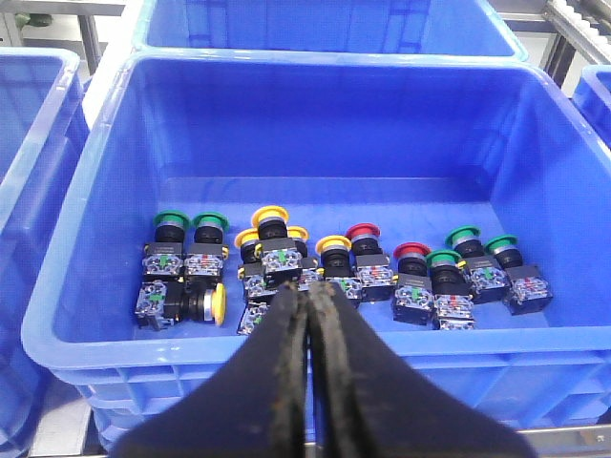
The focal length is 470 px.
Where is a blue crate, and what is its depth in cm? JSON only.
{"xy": [387, 28], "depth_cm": 77.9}
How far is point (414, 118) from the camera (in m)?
0.529
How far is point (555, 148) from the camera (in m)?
0.454
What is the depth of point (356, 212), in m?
0.551
